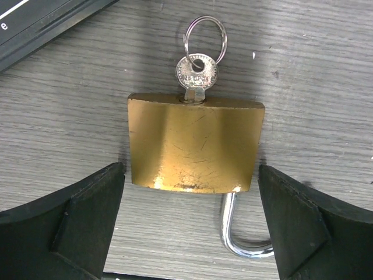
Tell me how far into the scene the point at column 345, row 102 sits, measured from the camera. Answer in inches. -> The point at column 345, row 102 lies at roughly 5.1 inches from the camera.
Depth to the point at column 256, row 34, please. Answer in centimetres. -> The camera is separated from the point at column 256, row 34 by 11.8 centimetres.
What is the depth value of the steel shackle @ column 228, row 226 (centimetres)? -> Along the camera's viewing axis, the steel shackle @ column 228, row 226 is 16.5 centimetres out.
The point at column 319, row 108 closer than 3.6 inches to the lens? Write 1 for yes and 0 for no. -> 0
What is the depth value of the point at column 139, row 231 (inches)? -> In camera coordinates, the point at column 139, row 231 has a depth of 6.9 inches.
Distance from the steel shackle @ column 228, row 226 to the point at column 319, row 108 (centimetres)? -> The straight-line distance between the point at column 319, row 108 and the steel shackle @ column 228, row 226 is 9.2 centimetres.
